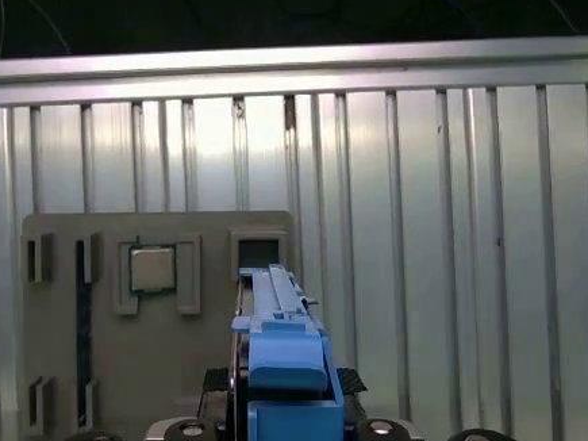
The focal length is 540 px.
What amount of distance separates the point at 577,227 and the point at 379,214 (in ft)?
0.52

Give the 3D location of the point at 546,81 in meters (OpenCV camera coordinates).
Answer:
(0.200, -0.110, 0.437)

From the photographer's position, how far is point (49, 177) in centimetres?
40.2

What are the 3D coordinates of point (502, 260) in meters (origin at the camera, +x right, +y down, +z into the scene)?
(0.164, 0.031, 0.445)

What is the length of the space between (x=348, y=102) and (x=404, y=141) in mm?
54

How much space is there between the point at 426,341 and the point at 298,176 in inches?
6.47

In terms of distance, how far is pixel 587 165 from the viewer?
17.56 inches

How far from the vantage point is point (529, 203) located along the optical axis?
1.453 ft

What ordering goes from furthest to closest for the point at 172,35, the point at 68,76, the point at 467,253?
the point at 172,35, the point at 467,253, the point at 68,76

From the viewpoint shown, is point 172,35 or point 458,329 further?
point 172,35

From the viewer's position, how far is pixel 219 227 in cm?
40.8

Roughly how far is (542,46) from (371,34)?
2.870 feet

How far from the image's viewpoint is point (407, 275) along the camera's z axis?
0.43 meters

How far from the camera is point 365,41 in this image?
125.6cm

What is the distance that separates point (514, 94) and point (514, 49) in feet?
0.11

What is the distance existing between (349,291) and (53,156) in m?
0.26

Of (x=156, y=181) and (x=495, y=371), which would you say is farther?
(x=495, y=371)

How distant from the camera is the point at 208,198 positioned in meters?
0.42

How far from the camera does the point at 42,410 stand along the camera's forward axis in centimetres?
38.1

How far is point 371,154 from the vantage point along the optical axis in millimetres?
428

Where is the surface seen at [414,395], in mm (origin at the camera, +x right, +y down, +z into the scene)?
(93, 137, 439)

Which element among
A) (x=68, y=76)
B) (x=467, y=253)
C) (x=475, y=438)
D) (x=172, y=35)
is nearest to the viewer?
(x=475, y=438)

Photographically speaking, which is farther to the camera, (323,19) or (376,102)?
(323,19)
